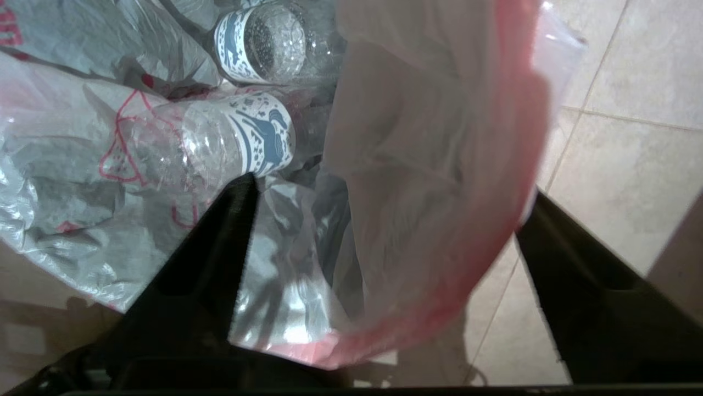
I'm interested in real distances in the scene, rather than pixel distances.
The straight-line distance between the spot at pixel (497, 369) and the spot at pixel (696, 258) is thirteen inches.
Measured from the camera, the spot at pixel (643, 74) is fourteen inches away.
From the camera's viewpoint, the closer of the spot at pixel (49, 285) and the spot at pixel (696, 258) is the spot at pixel (696, 258).
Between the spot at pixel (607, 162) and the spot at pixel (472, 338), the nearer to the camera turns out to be the spot at pixel (607, 162).
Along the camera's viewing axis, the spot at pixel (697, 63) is fourteen inches out.
